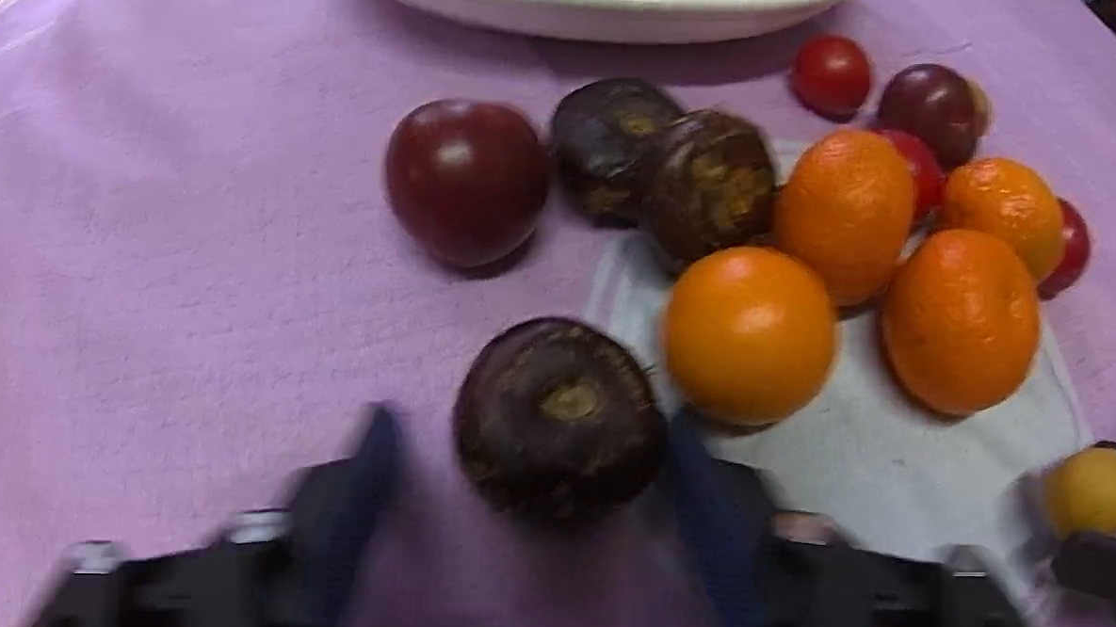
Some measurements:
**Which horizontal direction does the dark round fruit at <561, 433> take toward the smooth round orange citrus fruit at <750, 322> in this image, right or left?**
right

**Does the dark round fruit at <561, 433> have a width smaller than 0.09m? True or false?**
true

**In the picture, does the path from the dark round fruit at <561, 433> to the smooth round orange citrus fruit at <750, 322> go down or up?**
up

